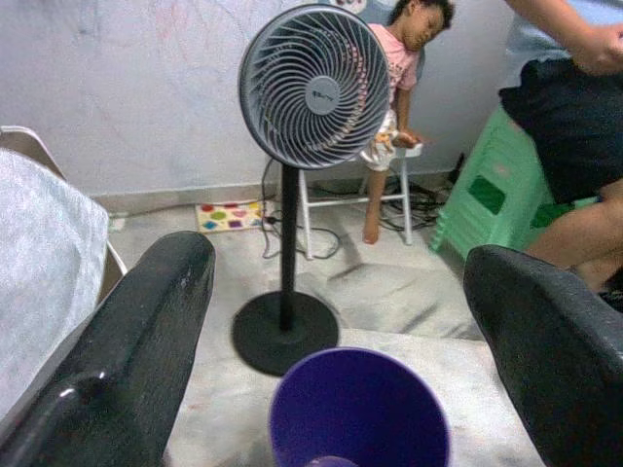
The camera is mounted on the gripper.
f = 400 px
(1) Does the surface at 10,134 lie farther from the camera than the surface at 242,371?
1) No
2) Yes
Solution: 1
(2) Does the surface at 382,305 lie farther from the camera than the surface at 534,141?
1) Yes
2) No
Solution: 1
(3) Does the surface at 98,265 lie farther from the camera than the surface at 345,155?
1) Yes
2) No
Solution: 2
